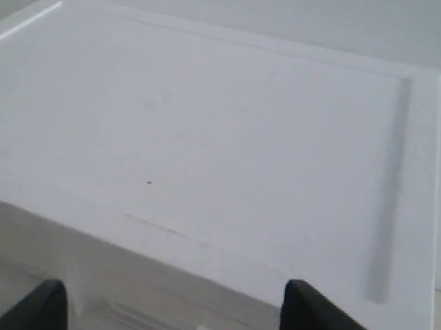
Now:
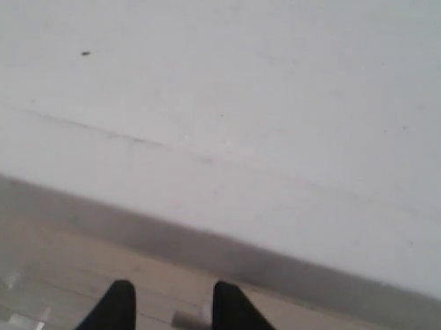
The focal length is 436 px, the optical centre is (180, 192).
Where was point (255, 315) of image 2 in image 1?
on the gripper
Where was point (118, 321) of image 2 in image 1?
on the gripper
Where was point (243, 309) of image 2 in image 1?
on the gripper
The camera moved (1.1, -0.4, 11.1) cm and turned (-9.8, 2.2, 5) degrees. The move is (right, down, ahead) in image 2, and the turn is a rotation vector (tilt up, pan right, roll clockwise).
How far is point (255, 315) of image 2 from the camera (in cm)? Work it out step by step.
Match in image 1: it moves with the camera, so can't triangulate
Depth by eye ≈ 9.5 cm
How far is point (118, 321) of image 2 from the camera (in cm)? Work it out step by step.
Match in image 1: it moves with the camera, so can't triangulate
Depth by eye ≈ 9.2 cm
